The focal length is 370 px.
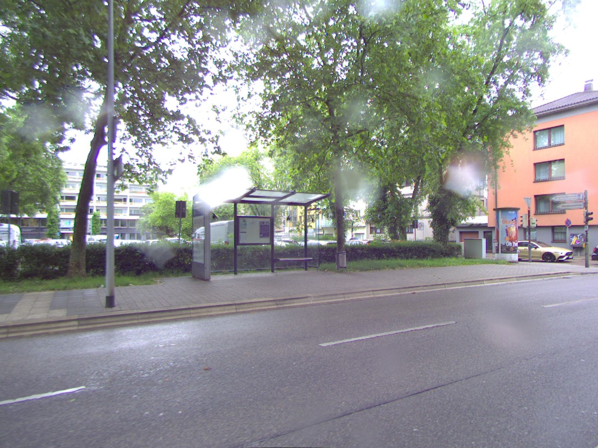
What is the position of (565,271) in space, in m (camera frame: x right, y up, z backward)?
(11.20, -1.91, -15.76)

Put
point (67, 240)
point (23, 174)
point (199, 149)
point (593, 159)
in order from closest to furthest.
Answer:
point (67, 240) → point (199, 149) → point (593, 159) → point (23, 174)

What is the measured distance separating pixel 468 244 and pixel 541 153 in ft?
55.6

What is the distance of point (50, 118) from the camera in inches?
379

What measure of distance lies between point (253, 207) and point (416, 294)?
38.8 meters

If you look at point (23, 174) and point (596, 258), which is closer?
point (596, 258)

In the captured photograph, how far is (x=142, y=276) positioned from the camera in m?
11.2

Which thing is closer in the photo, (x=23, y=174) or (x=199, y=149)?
(x=199, y=149)

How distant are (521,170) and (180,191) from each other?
195ft

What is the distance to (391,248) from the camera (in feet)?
64.7

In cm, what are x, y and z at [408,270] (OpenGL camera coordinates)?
(404, -166, -1371)

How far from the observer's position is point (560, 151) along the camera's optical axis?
31.6m

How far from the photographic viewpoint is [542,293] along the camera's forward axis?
9.85m

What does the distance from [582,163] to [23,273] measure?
37.4m

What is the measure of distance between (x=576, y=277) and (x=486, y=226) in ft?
82.6

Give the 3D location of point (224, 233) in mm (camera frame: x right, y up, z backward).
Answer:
(-3398, -414, -16716)

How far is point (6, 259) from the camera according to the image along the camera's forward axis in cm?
1118

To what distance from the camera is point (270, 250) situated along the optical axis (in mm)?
15965

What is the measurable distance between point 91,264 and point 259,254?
21.7 feet

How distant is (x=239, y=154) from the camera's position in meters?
40.2

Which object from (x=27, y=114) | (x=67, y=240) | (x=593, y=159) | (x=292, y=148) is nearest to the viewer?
(x=27, y=114)

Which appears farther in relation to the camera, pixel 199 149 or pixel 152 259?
pixel 199 149

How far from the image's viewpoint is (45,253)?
11.5m
